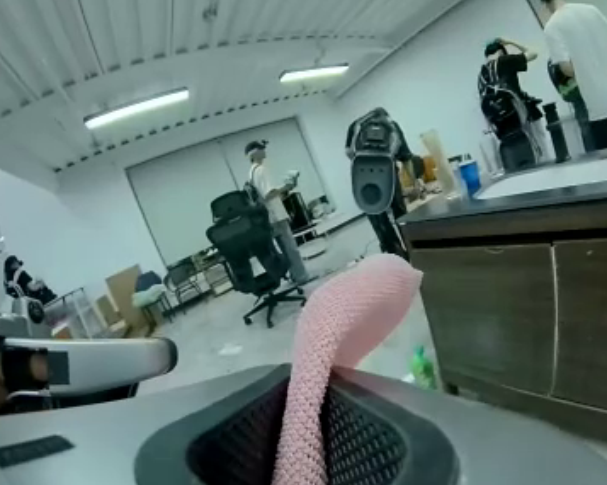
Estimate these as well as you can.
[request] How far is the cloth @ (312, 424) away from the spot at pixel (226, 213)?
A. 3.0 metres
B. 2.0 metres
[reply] B
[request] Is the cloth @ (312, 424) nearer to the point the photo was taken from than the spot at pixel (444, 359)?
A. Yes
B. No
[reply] A
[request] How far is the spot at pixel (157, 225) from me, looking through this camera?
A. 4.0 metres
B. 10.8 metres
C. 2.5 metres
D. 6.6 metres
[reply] A
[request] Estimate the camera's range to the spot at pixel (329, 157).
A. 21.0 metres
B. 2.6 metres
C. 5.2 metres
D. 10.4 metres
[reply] C
